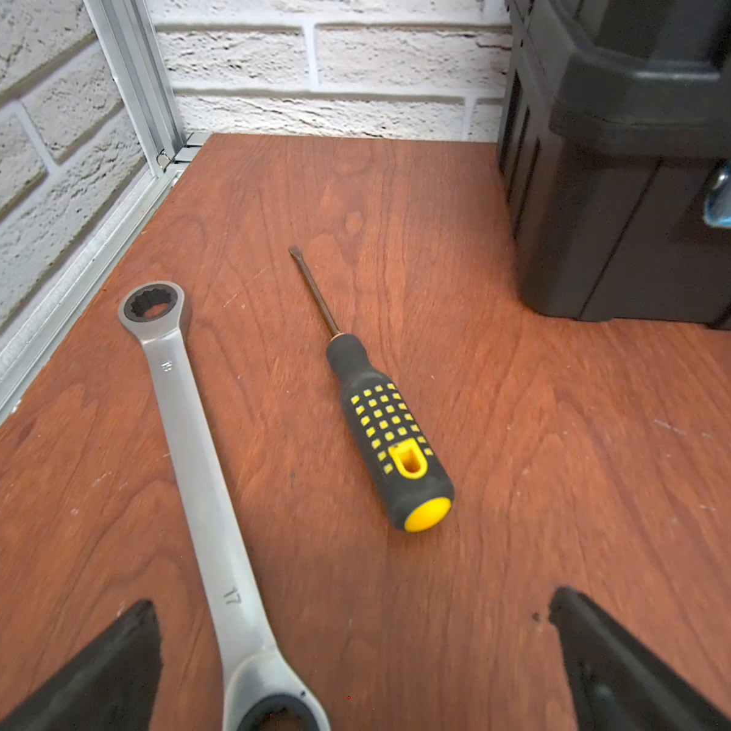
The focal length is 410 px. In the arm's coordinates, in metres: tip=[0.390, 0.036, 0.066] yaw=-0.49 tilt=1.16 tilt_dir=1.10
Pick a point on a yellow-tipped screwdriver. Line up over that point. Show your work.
Yellow-tipped screwdriver: at (382, 430)
Where the gripper would land: (373, 642)
Offset right in the image: about 0.005 m
Offset up in the image: about 0.061 m
Image right, in the arm's axes = (cos(yaw), sin(yaw)) = (cos(-0.49), sin(-0.49)) = (0.882, -0.471)
Image up, in the arm's axes = (-sin(yaw), cos(yaw)) = (0.471, 0.882)
Move = offset right * image right + offset up * image up = 0.005 * (0.882, -0.471) + 0.061 * (0.471, 0.882) = (0.033, 0.051) m
Target = tip + move = (0.390, 0.036) + (0.033, 0.051) = (0.423, 0.087) m
Distance to move = sqrt(0.033^2 + 0.051^2) = 0.061 m
Lined up already (within 0.02 m)? 0.061 >= 0.02, so no
